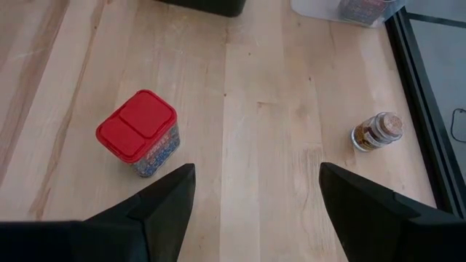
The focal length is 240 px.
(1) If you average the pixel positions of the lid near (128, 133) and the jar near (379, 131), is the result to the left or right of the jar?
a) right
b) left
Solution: b
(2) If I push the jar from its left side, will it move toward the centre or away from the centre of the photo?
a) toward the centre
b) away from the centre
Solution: b
